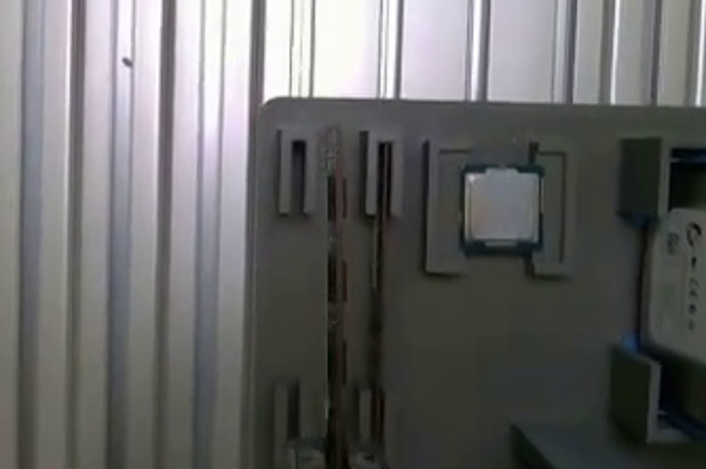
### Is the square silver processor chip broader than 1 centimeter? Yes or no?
yes

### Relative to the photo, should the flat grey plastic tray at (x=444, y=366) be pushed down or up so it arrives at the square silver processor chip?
up

